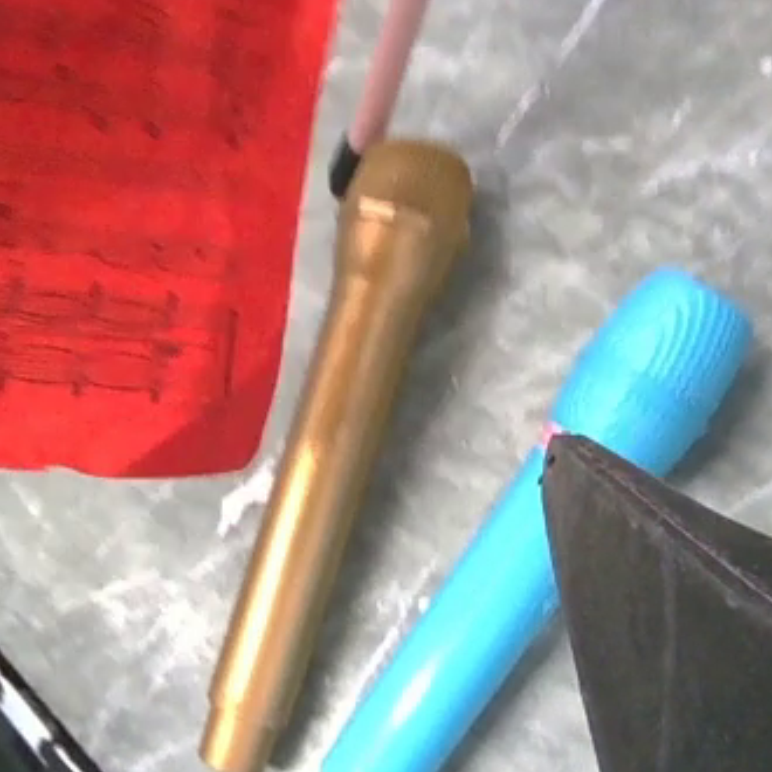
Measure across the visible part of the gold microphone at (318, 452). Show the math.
Physical size ≈ 23.2 cm
Endpoints: (203, 758), (433, 147)
Size in the image = √((433 - 203)² + (758 - 147)²) = 653 px
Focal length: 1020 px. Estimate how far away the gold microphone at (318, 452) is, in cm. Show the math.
Distance = focal length × physical size / size in the image = 1020 × 23.2 / 653 = 36.2 cm
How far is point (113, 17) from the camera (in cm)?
24.6
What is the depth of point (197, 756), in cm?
38.2
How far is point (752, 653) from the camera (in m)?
0.08
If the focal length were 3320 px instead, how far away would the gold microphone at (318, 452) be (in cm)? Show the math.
Distance = focal length × physical size / size in the image = 3320 × 23.2 / 653 = 118.0 cm
